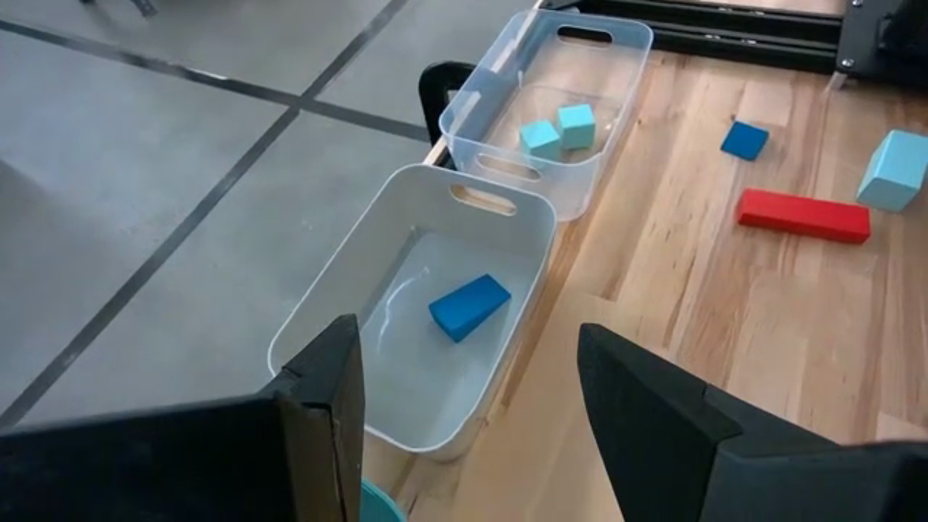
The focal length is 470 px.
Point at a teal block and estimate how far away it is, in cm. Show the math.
Location: (574, 116)
Edge pixels: (577, 105), (577, 148)
Apparent size = 148 - 105 = 43 px
True size ≈ 4.2 cm
Depth = focal length · true size / apparent size = 470 · 4.2 / 43 = 45.9 cm
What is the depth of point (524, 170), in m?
0.379
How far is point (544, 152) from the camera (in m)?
0.442
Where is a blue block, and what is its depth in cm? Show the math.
Location: (466, 306)
Edge pixels: (457, 290), (483, 319)
Apparent size = √((483 - 457)² + (319 - 290)²) = 39 px
True size ≈ 3.2 cm
Depth = focal length · true size / apparent size = 470 · 3.2 / 39 = 38.6 cm
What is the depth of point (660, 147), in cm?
45.3
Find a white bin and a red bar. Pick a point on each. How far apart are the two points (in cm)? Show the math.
White bin: at (427, 241), depth ≈ 42.6 cm
Red bar: at (804, 216), depth ≈ 37.3 cm
Gap across the image ≈ 30.7 cm
Depth gap = 42.6 - 37.3 = 5.3 cm
Straight-line distance = √(gap across the image² + depth gap²) = √(30.7² + 5.3²) = 31.2 cm
